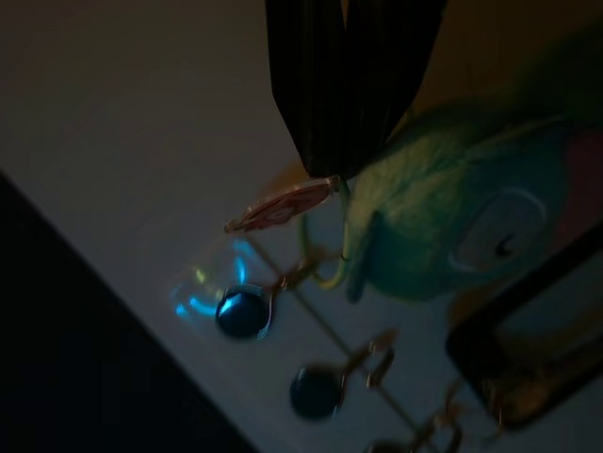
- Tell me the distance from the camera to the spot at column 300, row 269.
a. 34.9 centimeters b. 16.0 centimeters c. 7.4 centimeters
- b.
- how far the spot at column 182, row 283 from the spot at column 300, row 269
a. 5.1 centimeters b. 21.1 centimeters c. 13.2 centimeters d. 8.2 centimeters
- a.
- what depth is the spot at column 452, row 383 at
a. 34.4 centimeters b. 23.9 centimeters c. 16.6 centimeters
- c.
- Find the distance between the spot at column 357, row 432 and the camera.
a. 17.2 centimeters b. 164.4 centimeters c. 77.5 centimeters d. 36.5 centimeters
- a.
